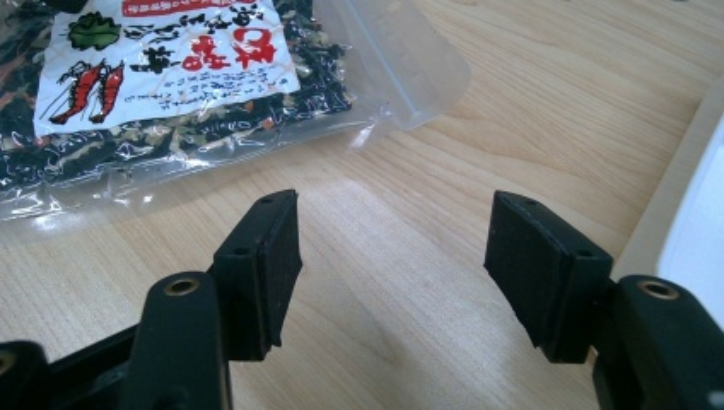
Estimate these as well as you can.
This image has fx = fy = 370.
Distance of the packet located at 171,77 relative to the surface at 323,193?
0.093 m
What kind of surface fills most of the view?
A light wood-grain tabletop
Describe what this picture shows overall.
Two black gripper fingers reach in from the bottom of the view over a light wood-grain surface. A clear plastic bag of dark, dried-looking food with a white label lies at the upper left. Part of a white object is visible at the right edge.
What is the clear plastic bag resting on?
The clear plastic bag is resting on the wooden-looking tabletop.
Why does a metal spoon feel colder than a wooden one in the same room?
Metal conducts heat away from your hand faster than wood does.
